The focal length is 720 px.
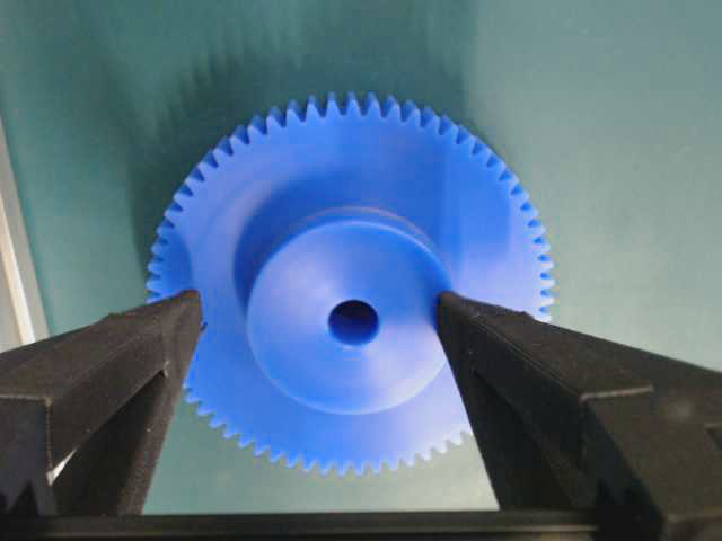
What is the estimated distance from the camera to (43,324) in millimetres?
198

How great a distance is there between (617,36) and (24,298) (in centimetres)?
16.6

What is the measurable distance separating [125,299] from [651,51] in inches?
6.06

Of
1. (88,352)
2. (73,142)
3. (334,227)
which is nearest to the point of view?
(88,352)

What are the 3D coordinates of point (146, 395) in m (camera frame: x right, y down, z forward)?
(-0.039, 0.025, 0.140)

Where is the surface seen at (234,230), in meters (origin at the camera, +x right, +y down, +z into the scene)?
(-0.027, -0.008, 0.170)

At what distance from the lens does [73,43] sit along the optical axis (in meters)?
0.177

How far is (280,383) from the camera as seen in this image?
17.3 cm

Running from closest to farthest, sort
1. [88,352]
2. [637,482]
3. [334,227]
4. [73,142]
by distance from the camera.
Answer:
[637,482] < [88,352] < [334,227] < [73,142]

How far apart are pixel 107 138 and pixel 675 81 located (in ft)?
0.480

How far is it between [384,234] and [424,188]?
0.015m

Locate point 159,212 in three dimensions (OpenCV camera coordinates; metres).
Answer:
(-0.051, -0.014, 0.193)

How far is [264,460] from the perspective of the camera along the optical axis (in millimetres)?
223

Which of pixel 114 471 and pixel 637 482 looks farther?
pixel 114 471

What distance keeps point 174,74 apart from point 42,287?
70mm

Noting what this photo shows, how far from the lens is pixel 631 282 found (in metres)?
0.203

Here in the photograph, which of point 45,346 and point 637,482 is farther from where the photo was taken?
point 45,346

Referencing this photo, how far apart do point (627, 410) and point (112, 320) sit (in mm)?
93

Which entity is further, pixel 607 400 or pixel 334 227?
pixel 334 227

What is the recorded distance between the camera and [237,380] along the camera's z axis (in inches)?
7.11

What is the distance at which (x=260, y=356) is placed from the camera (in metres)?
0.171

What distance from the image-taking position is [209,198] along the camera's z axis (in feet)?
0.555

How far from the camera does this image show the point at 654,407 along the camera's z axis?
9.1 cm
